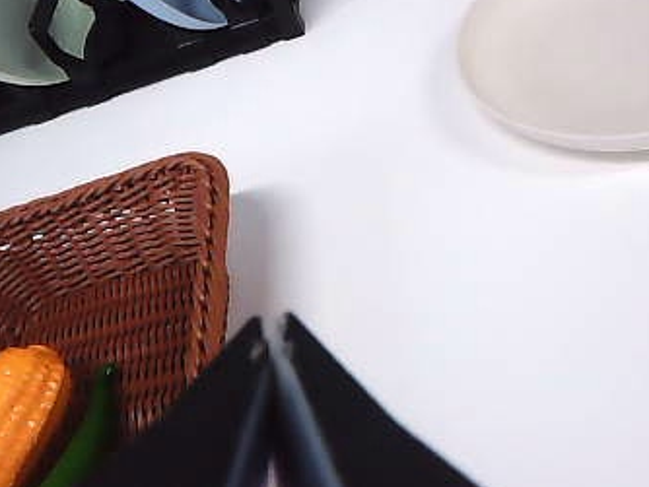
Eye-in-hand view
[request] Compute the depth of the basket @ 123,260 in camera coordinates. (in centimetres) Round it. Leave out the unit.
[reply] 51
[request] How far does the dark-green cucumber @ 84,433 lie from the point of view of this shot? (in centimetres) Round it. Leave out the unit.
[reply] 42
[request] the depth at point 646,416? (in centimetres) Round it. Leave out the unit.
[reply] 37
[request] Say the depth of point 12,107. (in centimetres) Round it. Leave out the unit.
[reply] 68
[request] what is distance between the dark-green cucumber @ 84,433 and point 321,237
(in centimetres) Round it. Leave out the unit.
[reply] 17
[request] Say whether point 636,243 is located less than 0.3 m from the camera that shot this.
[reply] no
